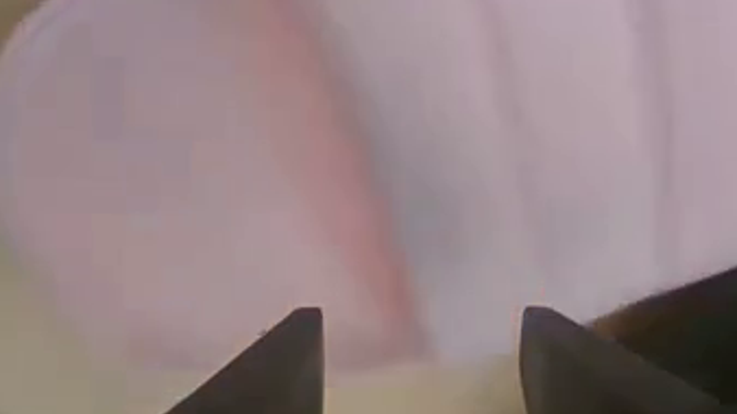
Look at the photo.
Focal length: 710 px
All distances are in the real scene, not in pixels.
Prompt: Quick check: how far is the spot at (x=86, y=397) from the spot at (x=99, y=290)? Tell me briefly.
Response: I'd say 0.029 m.

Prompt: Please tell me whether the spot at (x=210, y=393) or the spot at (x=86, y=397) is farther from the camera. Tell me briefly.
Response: My answer is the spot at (x=86, y=397).

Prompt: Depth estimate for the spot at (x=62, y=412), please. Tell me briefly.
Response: I'd estimate 0.152 m.

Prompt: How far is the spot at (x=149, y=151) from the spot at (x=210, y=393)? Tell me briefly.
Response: That's roughly 0.067 m.

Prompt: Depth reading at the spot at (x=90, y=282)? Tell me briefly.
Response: Its depth is about 0.139 m.

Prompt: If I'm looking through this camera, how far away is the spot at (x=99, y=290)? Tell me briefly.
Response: Its depth is about 0.140 m.

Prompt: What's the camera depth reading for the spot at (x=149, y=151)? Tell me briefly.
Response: The spot at (x=149, y=151) sits about 0.130 m away.

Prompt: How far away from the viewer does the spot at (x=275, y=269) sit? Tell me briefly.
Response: 0.144 m from the camera.

